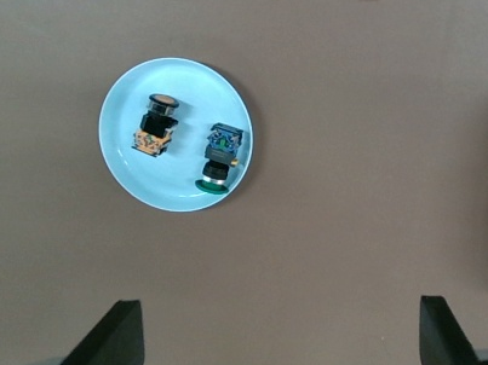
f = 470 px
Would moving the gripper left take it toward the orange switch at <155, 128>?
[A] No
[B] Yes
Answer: B
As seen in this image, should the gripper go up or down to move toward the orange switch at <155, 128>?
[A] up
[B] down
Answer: A
